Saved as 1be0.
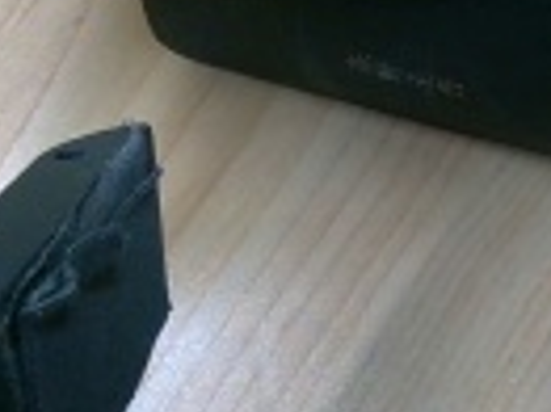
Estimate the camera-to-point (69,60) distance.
About 167 mm from the camera.
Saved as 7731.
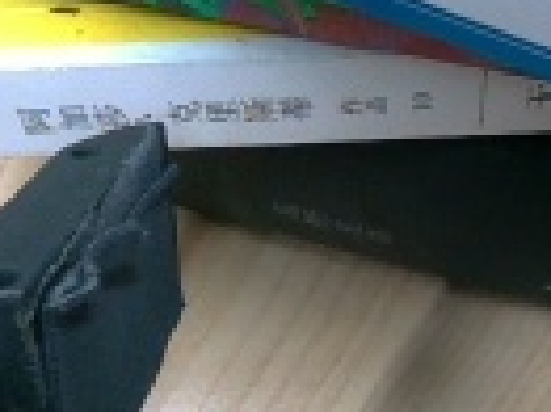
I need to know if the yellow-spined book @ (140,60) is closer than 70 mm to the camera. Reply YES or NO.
NO
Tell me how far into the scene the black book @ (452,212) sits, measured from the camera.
Approximately 120 mm.
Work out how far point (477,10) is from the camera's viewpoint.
I'd estimate 71 mm.
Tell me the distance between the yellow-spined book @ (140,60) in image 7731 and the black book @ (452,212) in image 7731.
It's about 45 mm.
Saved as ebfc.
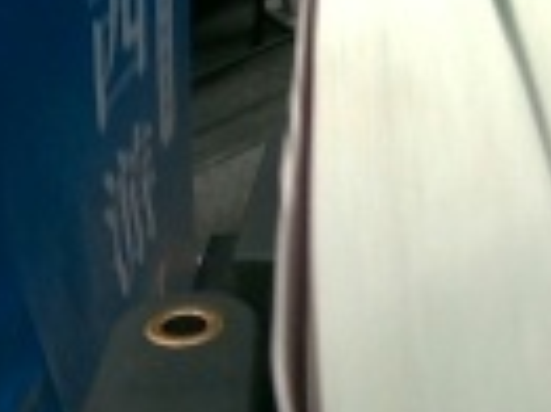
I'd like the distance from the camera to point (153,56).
Roughly 163 mm from the viewpoint.
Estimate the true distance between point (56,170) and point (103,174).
Around 16 mm, point to point.
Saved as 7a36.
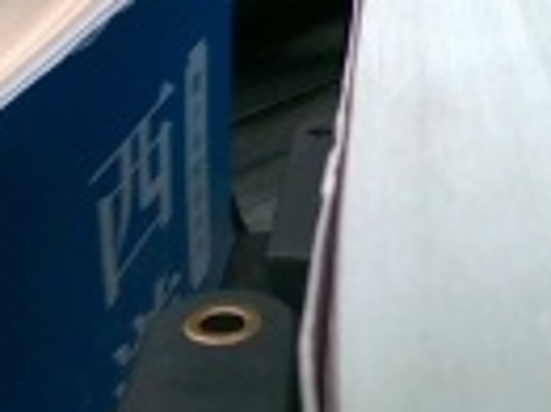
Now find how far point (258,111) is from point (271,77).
Approximately 140 mm.
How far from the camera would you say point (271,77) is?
Approximately 2034 mm.
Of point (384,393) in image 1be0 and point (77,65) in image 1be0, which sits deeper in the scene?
Point (77,65) in image 1be0 sits farther back.
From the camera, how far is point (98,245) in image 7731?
Approximately 84 mm.
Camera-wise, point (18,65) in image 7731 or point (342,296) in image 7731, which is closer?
Point (18,65) in image 7731, it seems.
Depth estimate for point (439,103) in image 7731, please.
104 mm, roughly.
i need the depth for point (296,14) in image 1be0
Looks like 132 mm.
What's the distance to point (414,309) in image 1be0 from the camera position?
That's 134 mm.
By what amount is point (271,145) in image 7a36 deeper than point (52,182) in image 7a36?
1700 mm.
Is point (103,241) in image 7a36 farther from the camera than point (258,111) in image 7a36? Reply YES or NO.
NO
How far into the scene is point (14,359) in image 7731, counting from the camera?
It's about 75 mm away.
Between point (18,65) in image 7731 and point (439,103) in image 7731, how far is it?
Best guess: 47 mm.
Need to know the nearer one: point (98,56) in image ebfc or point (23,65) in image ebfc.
I'd say point (23,65) in image ebfc.
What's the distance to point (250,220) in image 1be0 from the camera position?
Estimated at 145 mm.
